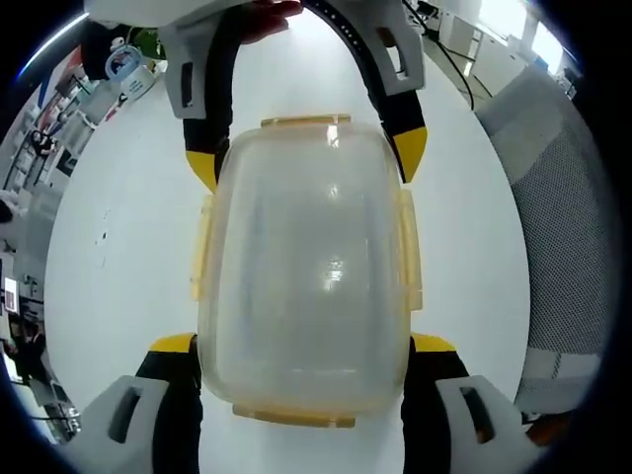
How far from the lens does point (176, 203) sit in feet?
0.670

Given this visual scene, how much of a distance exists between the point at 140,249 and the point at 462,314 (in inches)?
13.74

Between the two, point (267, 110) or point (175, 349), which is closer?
point (175, 349)

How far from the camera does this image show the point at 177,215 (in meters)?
0.199

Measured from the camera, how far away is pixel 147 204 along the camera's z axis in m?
0.213

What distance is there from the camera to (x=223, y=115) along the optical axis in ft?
0.321

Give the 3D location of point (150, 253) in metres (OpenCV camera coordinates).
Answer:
(-0.185, 0.016, 0.190)

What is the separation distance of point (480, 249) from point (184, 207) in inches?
12.20

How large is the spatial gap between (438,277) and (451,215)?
0.062 m

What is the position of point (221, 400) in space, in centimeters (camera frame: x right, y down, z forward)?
(-8.2, 14.9, 13.7)

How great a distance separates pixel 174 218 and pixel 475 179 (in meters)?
0.341

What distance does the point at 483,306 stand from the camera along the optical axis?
136 mm

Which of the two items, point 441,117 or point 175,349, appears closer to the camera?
point 175,349

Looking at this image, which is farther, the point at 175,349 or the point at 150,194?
the point at 150,194

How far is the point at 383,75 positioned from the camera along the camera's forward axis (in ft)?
0.226

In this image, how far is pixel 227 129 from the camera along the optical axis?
0.364 ft

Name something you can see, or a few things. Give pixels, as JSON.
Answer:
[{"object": "white table", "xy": [118, 247]}, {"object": "clear plastic container", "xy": [306, 276]}, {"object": "grey mesh chair", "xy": [563, 227]}]

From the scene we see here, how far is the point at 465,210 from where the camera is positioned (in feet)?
0.539
